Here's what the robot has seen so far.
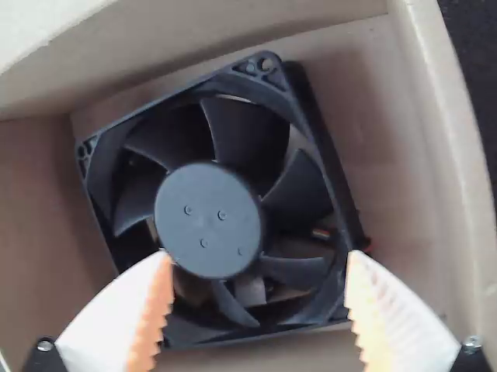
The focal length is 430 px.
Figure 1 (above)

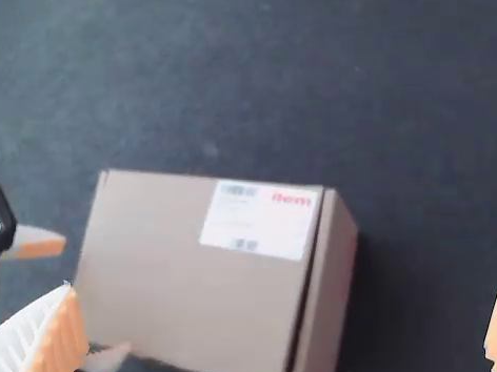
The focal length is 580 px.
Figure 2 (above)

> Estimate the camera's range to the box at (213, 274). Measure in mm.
approximately 357 millimetres
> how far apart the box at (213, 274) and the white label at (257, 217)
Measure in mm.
approximately 45 millimetres
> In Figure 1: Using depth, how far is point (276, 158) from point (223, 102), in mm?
approximately 30 millimetres
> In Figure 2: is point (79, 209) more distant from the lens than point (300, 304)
yes
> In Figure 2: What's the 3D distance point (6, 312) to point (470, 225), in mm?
approximately 433 millimetres
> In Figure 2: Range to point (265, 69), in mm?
approximately 512 millimetres
